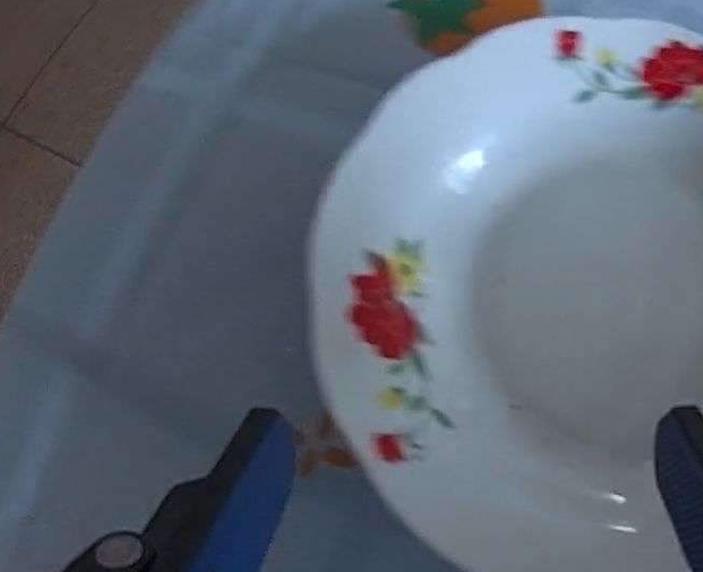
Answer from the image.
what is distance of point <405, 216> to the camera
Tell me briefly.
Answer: The camera is separated from point <405, 216> by 18.6cm.
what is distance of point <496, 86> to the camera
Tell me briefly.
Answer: The camera is separated from point <496, 86> by 19.0cm.
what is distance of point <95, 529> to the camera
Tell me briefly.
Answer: The camera is separated from point <95, 529> by 18.6cm.
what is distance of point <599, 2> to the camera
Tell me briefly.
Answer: The camera is separated from point <599, 2> by 22.6cm.
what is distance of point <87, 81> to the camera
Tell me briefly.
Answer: The camera is separated from point <87, 81> by 128.9cm.
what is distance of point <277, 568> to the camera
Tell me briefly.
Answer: The camera is separated from point <277, 568> by 17.7cm.
